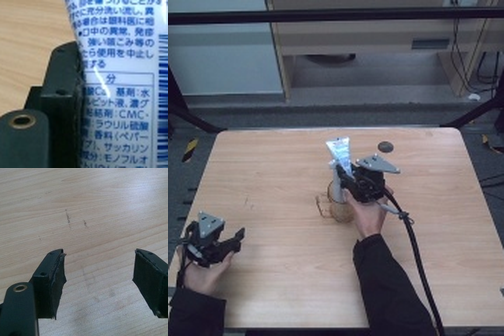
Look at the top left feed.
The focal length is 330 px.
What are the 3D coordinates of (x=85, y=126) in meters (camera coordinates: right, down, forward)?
(0.000, 0.011, 0.087)

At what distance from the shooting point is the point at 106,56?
3.38 inches

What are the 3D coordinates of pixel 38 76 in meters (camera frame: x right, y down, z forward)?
(-0.044, -0.008, 0.322)

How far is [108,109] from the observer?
0.281 ft

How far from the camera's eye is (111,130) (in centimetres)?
8.5

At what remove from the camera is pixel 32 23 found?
40.0cm

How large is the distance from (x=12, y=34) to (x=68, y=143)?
329 mm

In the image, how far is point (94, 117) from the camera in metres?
0.087

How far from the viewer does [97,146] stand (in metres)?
0.086

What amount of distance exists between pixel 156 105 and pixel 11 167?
0.041 m

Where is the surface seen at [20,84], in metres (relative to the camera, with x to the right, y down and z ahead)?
(-0.061, -0.001, 0.319)

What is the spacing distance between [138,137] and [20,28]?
0.335 m

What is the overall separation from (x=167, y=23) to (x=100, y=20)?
0.058ft

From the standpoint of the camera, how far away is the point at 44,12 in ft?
1.355

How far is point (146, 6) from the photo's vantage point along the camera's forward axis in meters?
0.085

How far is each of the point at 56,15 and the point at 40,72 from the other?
0.342ft

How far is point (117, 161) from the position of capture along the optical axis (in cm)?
8.5
